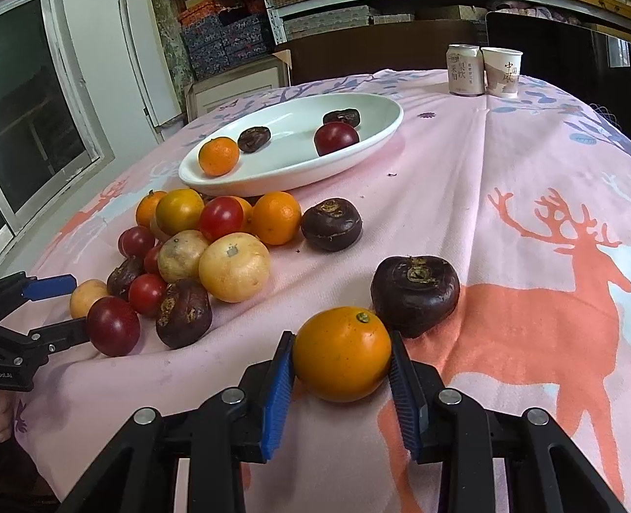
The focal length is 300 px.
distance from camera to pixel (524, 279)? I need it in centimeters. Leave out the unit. 13.3
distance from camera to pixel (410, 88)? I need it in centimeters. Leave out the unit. 47.5
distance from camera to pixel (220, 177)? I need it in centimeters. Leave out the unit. 31.9
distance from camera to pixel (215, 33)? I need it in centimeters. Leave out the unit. 125.4
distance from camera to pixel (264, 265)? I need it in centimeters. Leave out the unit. 17.1
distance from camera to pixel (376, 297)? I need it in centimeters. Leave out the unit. 13.9
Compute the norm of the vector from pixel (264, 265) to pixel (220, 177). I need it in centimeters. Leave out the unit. 19.2
